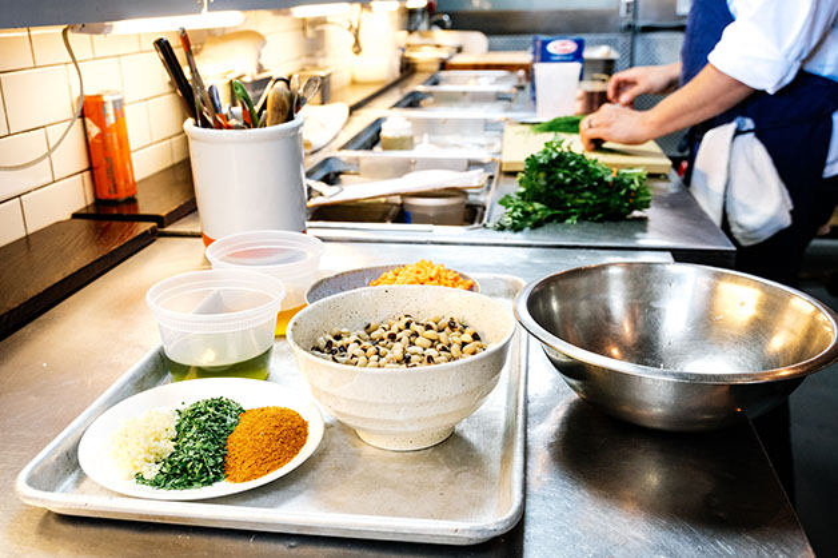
Measured across, the plastic deli container at 216,322 comes to 10.0 centimetres.
From where the picture was taken, the plastic deli container at 216,322 is about 97.5 centimetres away.
The breadth of the white ceramic bowl at 402,390 is about 15.4 centimetres.
The vector from the metal sheet tray at 332,474 to the white plate at 180,399 has a length of 15.6 centimetres.
